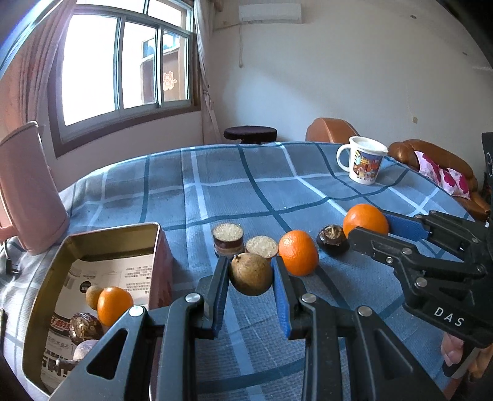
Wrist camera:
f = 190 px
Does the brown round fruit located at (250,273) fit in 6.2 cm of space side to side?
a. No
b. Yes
b

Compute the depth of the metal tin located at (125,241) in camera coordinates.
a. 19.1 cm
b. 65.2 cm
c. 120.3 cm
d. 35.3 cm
a

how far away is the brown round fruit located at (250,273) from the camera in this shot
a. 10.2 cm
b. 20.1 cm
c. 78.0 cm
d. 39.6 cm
a

